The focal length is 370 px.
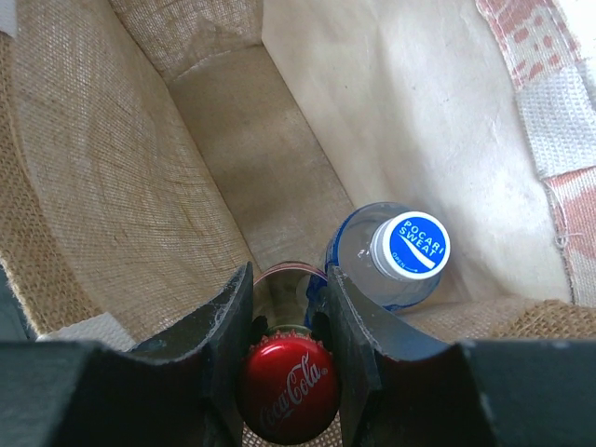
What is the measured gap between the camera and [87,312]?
0.128 m

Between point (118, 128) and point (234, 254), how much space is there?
0.146 metres

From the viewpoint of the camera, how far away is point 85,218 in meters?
0.166

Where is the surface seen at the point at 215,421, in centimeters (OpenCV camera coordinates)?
(-1.6, 3.8, 7.0)

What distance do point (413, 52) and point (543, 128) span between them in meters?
0.101

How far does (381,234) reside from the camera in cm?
16.3

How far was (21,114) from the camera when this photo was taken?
149mm

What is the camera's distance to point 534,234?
0.473 ft

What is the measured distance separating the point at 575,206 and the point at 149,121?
0.282 metres

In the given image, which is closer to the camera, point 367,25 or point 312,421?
point 312,421

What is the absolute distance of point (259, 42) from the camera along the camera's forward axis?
1.274 ft

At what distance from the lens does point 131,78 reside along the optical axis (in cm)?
26.8

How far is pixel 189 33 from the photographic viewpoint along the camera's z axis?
1.114ft

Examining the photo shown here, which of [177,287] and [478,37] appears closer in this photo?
[478,37]

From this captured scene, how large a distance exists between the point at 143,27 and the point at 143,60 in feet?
0.089

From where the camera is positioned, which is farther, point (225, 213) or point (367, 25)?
point (225, 213)

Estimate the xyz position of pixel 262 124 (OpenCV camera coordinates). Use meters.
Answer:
(-0.036, -0.106, 0.388)

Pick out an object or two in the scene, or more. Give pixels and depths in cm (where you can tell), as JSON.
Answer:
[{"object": "blue-capped clear bottle", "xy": [408, 247]}, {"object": "red-capped cola bottle", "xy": [289, 396], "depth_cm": 9.1}]
